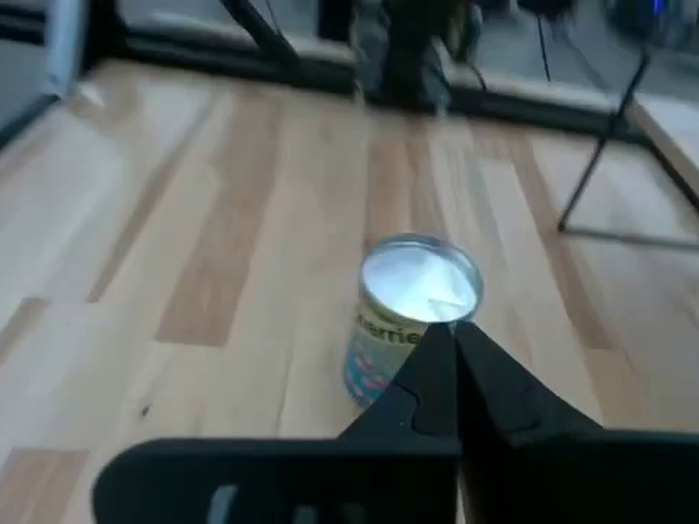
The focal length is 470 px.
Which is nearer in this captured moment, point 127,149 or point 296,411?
point 296,411

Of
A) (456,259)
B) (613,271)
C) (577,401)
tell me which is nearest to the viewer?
(456,259)

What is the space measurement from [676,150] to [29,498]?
43.7 cm

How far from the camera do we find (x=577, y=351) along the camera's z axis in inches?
14.06

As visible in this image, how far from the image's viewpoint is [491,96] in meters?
0.672

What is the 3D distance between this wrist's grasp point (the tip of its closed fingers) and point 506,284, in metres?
0.321

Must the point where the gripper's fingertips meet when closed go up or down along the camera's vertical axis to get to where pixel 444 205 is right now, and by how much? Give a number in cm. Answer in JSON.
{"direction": "up", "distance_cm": 7.7}

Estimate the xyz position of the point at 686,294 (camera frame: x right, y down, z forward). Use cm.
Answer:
(32.5, 3.1, 42.2)

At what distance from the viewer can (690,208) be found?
54.6 cm

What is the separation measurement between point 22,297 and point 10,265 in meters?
0.035

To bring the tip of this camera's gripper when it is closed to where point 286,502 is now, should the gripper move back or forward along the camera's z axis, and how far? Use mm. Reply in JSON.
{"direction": "back", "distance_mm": 70}

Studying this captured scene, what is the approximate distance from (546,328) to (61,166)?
44.7cm

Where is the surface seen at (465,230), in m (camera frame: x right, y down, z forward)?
(0.114, -0.030, 0.455)

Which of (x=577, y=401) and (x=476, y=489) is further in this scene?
(x=577, y=401)

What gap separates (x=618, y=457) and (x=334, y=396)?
11.10 inches

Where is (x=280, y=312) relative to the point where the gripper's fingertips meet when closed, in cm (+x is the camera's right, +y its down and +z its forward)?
(-7.2, 1.7, 24.7)

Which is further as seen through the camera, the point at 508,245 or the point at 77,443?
the point at 508,245

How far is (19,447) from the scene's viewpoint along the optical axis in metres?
0.268

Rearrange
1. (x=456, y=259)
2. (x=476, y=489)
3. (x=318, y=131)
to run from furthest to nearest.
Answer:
(x=318, y=131)
(x=456, y=259)
(x=476, y=489)

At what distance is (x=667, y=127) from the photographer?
33.1 cm

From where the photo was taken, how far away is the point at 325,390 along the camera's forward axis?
12.21 inches

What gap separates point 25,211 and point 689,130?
0.522 meters

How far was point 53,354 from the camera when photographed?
0.311 metres

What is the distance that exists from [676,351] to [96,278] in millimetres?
458

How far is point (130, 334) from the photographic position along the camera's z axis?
1.075ft

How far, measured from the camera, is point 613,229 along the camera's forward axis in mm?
490

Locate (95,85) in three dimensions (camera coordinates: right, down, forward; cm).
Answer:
(-28.7, -20.2, 57.5)
